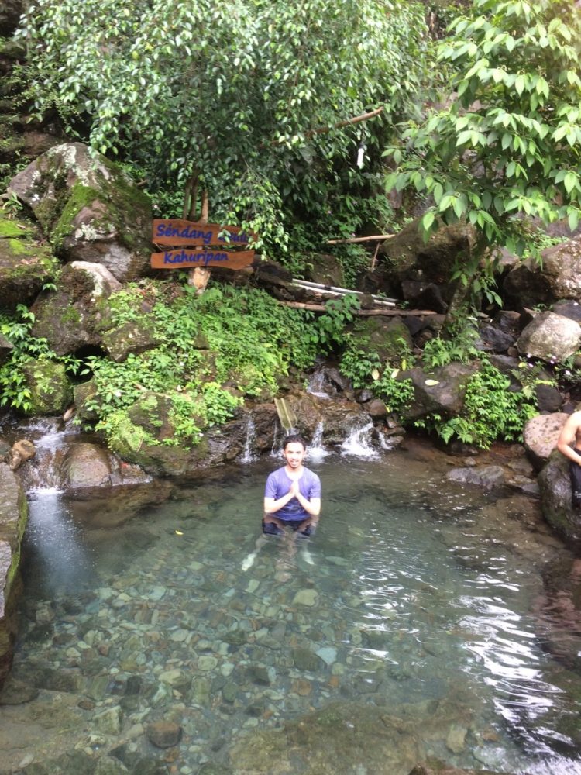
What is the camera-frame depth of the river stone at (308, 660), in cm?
439.8
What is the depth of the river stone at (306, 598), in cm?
521.5
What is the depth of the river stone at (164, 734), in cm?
362.9
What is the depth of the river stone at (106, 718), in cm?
370.7
